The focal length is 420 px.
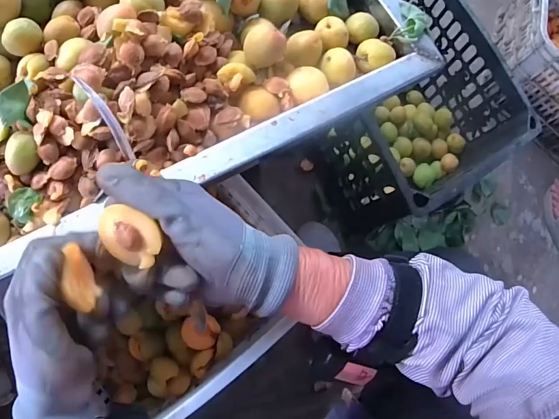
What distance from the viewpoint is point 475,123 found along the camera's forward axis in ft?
2.65

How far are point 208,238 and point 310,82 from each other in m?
0.21

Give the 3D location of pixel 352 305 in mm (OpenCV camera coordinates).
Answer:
(51, 63, 274)

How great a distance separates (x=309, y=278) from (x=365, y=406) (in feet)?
0.88

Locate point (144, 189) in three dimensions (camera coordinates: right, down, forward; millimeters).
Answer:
(-79, -12, 237)

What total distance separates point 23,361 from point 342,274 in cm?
21.1

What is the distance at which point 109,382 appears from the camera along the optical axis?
0.56 m

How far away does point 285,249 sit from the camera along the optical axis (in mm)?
269

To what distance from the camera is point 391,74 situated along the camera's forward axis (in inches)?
14.93

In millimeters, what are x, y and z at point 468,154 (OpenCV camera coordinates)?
(408, -105, 824)

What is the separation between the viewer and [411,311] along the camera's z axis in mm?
279

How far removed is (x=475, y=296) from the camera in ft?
0.93

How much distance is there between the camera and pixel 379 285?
280mm

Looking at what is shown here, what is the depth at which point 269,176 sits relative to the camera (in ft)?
2.80

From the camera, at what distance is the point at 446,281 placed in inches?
11.46

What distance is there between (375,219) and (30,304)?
0.74m

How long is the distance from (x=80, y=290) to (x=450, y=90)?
824 millimetres
